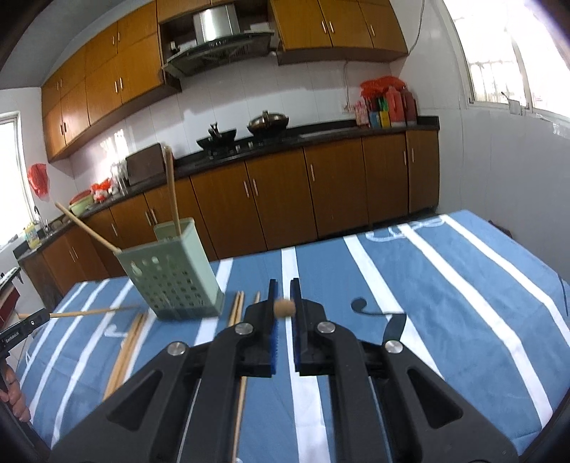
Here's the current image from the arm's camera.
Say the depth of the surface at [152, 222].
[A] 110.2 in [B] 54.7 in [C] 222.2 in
B
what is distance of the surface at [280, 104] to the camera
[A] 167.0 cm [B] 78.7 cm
A
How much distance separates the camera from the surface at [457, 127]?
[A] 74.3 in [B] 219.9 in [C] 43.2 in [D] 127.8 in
C
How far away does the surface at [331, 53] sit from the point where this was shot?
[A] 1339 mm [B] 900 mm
A
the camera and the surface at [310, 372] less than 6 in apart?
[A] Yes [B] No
A
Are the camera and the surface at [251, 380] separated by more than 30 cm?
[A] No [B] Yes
A
